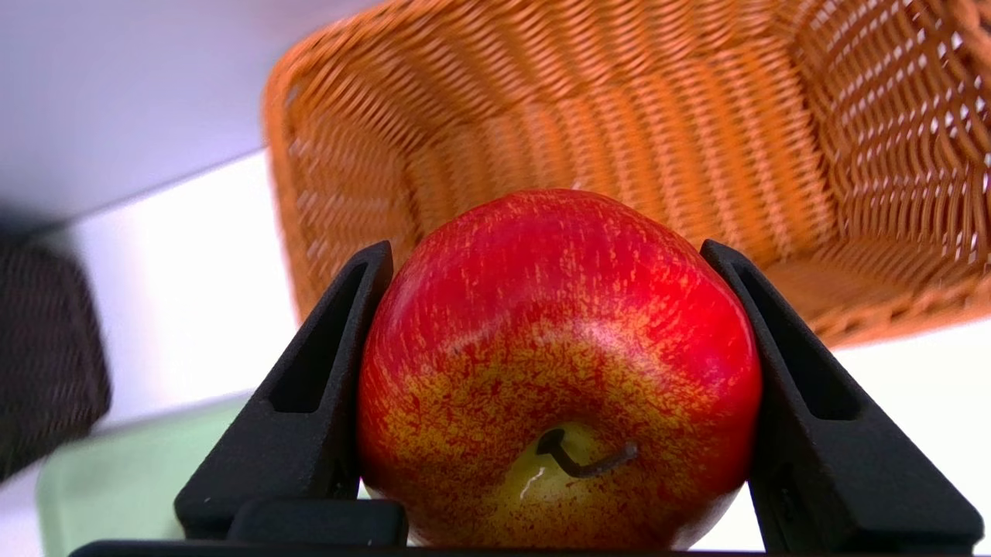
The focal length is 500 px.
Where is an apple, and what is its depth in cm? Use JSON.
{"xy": [559, 380], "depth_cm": 7.3}
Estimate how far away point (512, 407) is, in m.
0.074
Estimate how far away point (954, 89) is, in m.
0.187
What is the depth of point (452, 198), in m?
0.301
